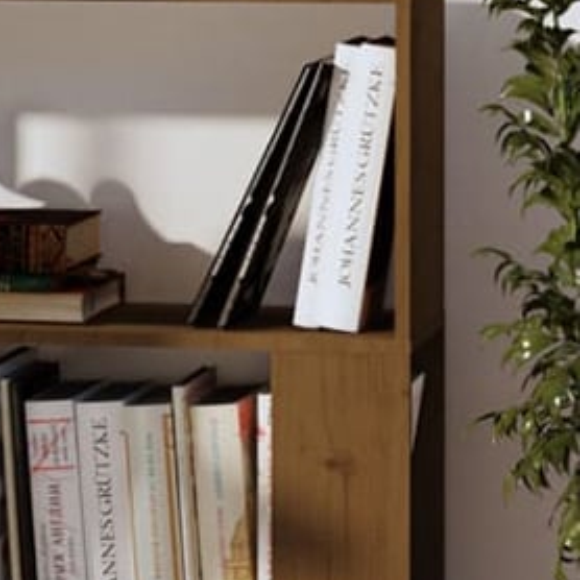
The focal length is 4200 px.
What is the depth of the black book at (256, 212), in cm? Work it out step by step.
Edge pixels: (330, 58), (210, 328)
True size ≈ 34.8 cm
Size in pixels = √((330 - 210)² + (328 - 58)²) = 295 px
Distance from the camera = focal length × true size / size in pixels = 4200 × 34.8 / 295 = 495.5 cm
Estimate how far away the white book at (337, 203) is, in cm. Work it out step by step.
Edge pixels: (370, 39), (325, 329)
True size ≈ 33.8 cm
Size in pixels = √((370 - 325)² + (329 - 39)²) = 293 px
Distance from the camera = focal length × true size / size in pixels = 4200 × 33.8 / 293 = 484.5 cm
